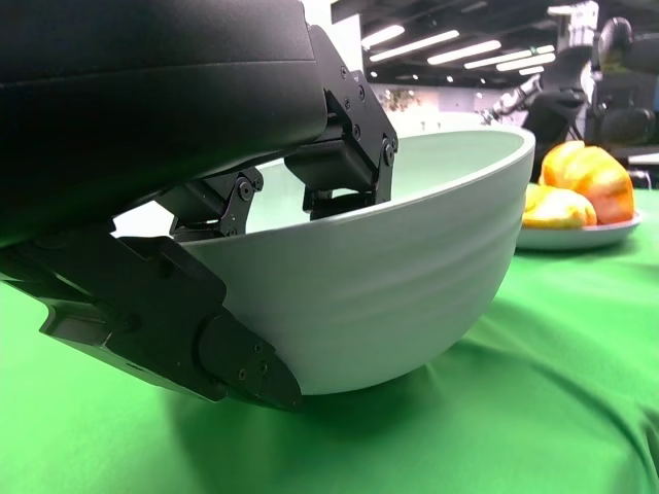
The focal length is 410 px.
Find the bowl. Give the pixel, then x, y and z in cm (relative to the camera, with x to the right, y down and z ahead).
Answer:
(412,278), at (2.5, 1.0, 13.6)

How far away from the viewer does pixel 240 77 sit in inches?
3.18

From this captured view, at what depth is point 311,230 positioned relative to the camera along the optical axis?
11.8cm

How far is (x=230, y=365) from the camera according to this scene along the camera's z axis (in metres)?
0.11

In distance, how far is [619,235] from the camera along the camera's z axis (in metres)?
0.38

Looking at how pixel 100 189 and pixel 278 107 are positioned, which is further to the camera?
pixel 278 107

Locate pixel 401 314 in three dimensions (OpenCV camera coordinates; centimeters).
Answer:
(2.3, 2.4, 14.5)

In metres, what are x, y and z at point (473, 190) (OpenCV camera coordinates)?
(0.044, -0.018, 0.131)

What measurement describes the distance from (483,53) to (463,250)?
518.7 centimetres

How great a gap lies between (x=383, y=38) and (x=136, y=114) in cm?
531.4

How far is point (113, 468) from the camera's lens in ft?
0.49

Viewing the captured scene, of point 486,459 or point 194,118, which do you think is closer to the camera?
point 194,118

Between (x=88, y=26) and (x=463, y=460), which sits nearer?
(x=88, y=26)

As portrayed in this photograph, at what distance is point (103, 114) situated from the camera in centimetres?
6.3

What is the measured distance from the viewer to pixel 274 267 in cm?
12.3

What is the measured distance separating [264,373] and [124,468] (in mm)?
76

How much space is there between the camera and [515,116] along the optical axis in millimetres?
2505
